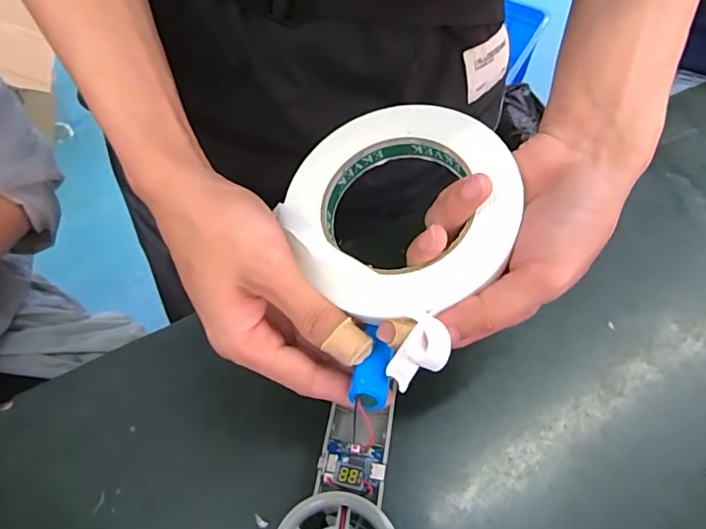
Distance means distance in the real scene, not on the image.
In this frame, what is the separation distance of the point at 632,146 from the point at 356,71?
0.558 feet

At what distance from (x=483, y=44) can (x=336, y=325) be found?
0.251 m

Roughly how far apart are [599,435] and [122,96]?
335mm

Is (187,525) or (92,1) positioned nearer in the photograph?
(92,1)

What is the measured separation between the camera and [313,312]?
22.1 cm

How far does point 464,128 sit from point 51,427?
11.46 inches

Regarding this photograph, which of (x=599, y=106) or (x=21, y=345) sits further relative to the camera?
(x=21, y=345)

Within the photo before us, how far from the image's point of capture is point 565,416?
1.069ft

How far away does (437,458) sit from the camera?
357 millimetres

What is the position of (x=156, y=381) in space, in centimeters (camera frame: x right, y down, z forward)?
(-12.3, 7.3, 30.4)

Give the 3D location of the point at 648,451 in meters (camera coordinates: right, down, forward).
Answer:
(0.180, 0.114, 0.289)

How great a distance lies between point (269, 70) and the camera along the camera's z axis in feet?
1.018

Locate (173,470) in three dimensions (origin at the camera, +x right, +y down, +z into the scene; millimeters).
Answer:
(-101, 116, 272)

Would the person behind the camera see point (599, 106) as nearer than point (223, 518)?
Yes

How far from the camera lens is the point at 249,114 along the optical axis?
336mm

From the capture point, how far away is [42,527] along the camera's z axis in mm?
256

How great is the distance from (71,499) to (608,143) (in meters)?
0.331

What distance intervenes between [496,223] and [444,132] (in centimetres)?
6.2

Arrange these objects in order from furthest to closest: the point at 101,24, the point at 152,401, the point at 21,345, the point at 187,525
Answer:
the point at 21,345, the point at 152,401, the point at 187,525, the point at 101,24

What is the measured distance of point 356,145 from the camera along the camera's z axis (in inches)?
10.69

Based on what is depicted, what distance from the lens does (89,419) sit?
291 mm

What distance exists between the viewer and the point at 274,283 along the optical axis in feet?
0.715

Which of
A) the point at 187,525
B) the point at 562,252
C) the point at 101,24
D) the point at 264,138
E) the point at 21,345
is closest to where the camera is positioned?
the point at 562,252
